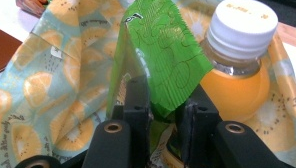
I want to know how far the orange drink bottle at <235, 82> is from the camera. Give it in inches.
4.7 in.

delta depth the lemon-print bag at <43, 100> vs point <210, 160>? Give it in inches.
3.5 in.

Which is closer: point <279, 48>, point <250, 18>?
Point <250, 18>.

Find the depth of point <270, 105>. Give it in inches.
5.8 in.

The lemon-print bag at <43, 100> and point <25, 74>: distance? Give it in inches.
0.9 in.

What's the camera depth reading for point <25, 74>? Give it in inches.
6.3 in.

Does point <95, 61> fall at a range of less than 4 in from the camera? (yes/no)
No.

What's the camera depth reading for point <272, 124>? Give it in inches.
5.7 in.

